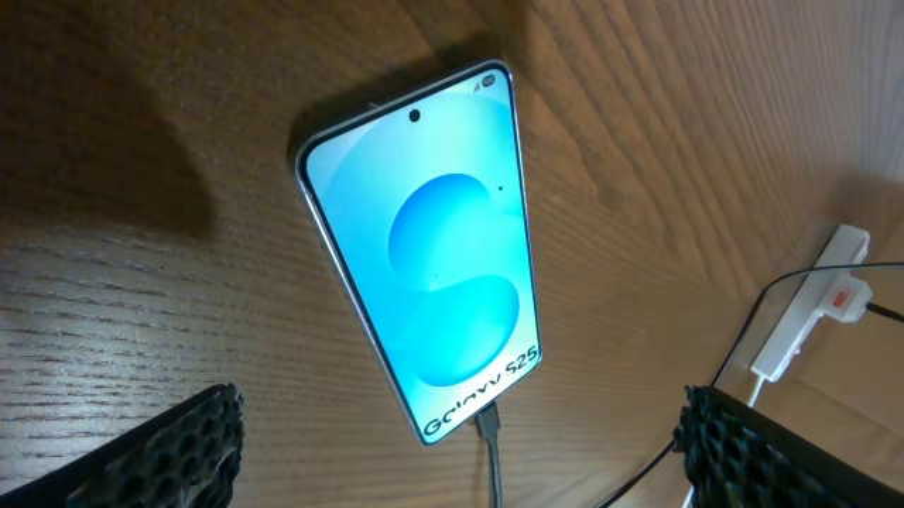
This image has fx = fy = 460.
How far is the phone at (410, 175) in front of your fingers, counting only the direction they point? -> Roughly 0.058 m.
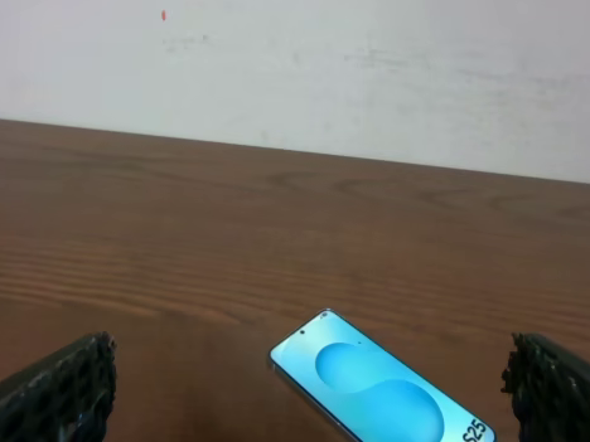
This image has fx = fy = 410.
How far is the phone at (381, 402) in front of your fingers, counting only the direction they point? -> Roughly 0.113 m.
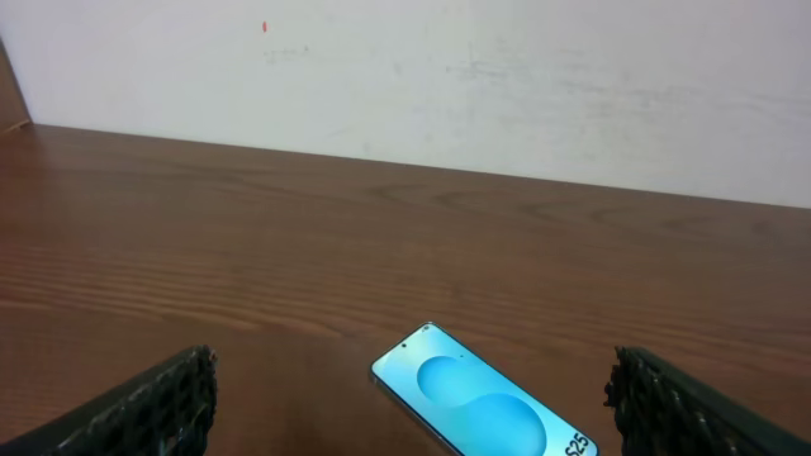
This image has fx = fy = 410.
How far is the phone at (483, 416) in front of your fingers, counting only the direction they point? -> Roughly 0.113 m.
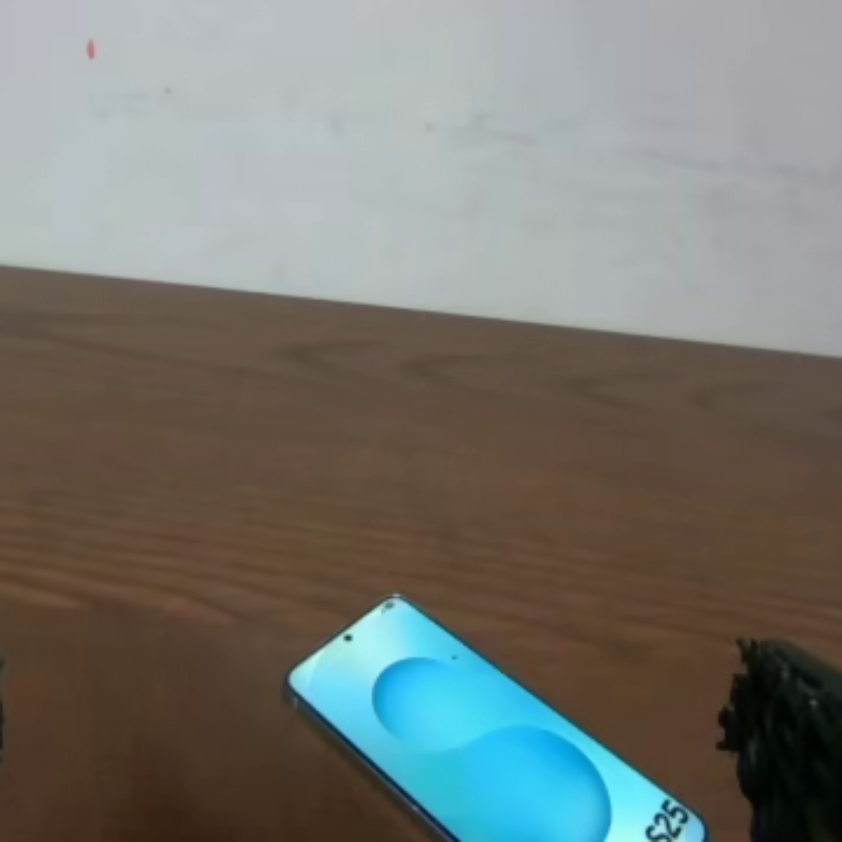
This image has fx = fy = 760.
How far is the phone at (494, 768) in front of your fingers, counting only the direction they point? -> Roughly 0.113 m.
